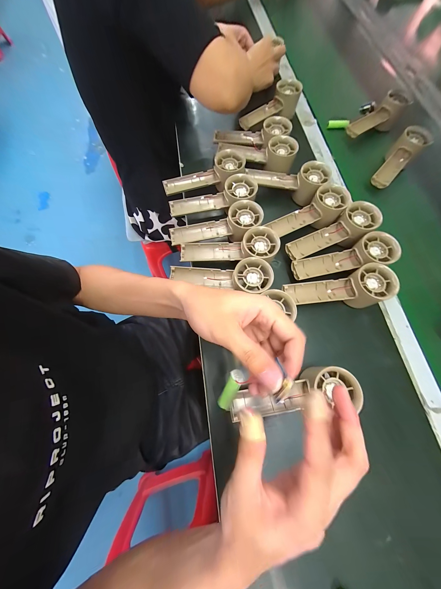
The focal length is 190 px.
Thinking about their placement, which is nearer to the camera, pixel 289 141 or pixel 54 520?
pixel 54 520

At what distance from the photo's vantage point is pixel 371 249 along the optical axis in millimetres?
311

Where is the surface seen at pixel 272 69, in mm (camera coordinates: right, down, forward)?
(125, -539, 466)

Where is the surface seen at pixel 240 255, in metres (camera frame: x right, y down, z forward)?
(0.033, -0.064, 0.321)

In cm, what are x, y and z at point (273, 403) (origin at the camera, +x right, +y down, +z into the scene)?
(6.9, 14.1, 25.2)

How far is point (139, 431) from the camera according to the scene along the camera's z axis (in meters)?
0.351

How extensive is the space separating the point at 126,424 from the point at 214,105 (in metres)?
0.573

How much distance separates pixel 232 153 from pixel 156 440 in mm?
584

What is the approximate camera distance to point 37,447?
18.8 cm

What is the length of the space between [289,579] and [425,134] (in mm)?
831

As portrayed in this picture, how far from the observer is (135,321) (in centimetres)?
51.3

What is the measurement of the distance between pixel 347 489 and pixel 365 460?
0.076ft

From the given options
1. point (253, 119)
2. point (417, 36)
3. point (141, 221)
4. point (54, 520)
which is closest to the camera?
point (54, 520)

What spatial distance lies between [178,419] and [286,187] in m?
0.528

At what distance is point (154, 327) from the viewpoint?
0.471 metres

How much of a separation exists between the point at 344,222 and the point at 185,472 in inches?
38.91

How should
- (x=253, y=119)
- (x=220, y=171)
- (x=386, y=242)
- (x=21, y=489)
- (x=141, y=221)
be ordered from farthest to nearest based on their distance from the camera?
(x=141, y=221) > (x=253, y=119) > (x=220, y=171) > (x=386, y=242) > (x=21, y=489)

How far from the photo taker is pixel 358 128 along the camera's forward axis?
0.431 metres

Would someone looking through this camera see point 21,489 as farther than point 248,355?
Yes

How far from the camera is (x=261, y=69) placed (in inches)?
17.65

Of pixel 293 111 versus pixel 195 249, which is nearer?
pixel 195 249

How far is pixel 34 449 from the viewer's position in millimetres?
185

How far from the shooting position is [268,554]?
0.132m
